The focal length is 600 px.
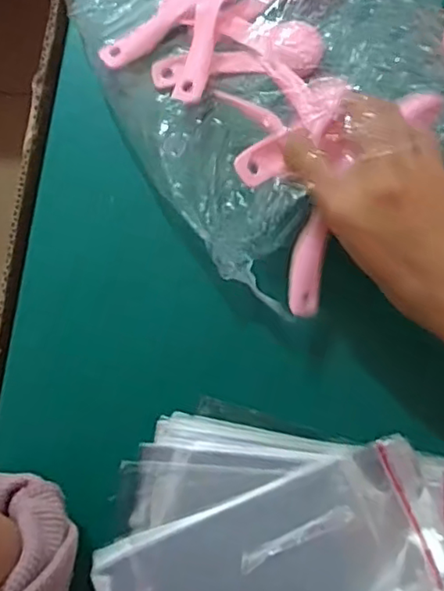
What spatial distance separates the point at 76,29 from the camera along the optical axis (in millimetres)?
380

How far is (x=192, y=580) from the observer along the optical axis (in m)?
0.356

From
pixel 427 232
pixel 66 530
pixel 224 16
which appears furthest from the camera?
pixel 224 16

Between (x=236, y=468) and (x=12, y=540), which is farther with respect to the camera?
(x=236, y=468)

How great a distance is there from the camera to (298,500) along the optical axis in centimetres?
35.4

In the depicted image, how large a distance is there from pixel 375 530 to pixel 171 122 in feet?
0.875

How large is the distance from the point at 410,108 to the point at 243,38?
120mm

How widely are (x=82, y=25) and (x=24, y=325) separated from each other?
0.200 meters

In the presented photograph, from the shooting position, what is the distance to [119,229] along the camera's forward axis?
39.0cm

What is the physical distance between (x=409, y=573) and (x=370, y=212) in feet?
0.625

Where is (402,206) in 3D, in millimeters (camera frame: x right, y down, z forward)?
(84, -42, 274)

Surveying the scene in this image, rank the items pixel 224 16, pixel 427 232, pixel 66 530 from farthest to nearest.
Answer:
pixel 224 16, pixel 66 530, pixel 427 232

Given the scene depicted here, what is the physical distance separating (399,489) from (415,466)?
16 mm

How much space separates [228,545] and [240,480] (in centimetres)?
3.4

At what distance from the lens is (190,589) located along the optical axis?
1.168 feet

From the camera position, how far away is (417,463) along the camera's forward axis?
1.136 ft

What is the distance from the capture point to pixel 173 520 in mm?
359

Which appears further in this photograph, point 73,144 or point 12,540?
point 73,144

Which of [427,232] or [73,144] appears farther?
[73,144]

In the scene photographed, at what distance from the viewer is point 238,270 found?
0.354 m

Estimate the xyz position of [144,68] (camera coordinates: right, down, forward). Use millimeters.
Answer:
(-53, -154, 385)

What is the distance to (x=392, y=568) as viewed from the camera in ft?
1.102

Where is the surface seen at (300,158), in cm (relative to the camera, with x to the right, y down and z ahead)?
(3.9, -6.8, 28.9)
